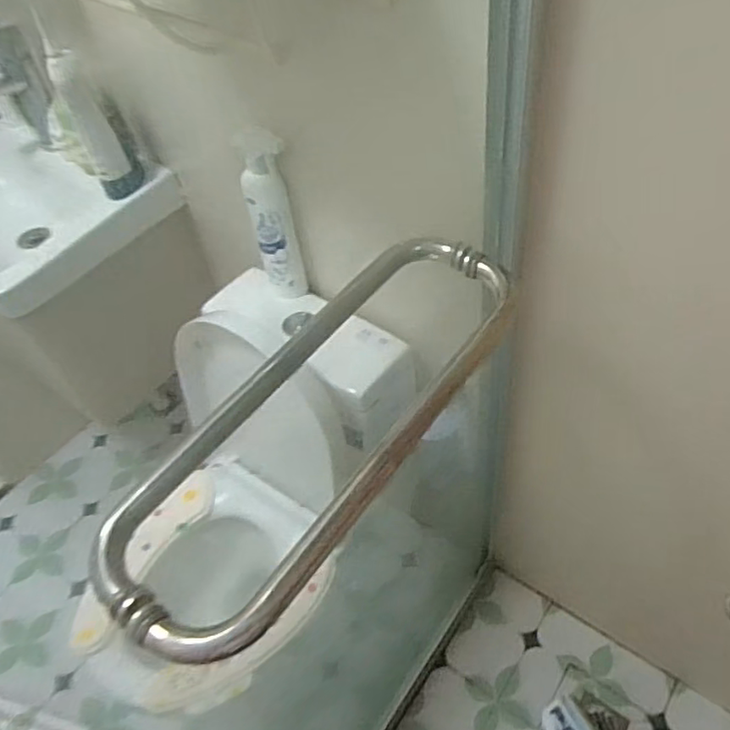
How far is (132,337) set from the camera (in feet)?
4.111

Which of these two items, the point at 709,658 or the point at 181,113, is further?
the point at 709,658

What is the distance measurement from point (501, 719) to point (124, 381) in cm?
104.6

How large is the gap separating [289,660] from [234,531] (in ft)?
1.214

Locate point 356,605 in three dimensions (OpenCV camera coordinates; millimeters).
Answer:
(-14, 566, 1461)

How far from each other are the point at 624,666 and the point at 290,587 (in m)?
1.146

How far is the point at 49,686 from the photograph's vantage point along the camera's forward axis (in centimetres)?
160.2

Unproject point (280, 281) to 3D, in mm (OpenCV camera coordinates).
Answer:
(-135, -139, 1077)

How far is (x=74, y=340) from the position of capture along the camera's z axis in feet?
3.778

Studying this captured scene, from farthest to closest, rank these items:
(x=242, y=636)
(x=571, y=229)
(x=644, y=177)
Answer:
1. (x=571, y=229)
2. (x=644, y=177)
3. (x=242, y=636)

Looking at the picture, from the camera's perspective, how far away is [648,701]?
1.241m

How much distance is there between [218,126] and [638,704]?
1.410 meters

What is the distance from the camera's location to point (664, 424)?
35.73 inches

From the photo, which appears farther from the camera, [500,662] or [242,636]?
[500,662]

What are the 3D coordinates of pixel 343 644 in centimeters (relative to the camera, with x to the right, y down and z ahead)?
(-4.2, 63.8, 141.3)

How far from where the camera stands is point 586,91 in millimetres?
571

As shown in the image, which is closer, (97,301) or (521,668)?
(97,301)

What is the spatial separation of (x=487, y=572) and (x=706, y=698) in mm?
528

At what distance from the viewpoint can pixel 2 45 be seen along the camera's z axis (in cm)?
101.1

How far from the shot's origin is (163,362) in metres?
1.346

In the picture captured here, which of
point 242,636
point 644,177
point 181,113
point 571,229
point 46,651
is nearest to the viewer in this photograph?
point 242,636

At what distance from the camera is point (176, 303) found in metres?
1.311

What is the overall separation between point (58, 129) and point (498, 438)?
88.5cm
